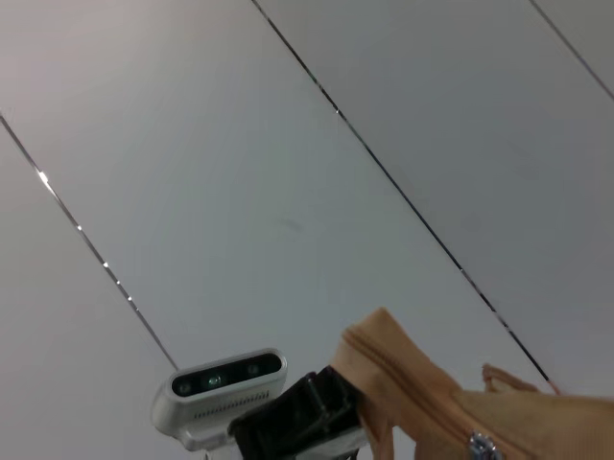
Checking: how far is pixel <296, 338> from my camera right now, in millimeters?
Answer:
Its depth is about 805 millimeters.
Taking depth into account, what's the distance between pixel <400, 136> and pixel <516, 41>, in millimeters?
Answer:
About 196 millimeters, straight-line.
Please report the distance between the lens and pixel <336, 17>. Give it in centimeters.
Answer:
Estimated at 85 centimeters.
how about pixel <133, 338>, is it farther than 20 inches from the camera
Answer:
Yes
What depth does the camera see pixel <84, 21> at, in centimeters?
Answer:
86 centimeters or so.
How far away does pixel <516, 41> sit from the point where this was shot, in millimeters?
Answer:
780 millimeters or so.
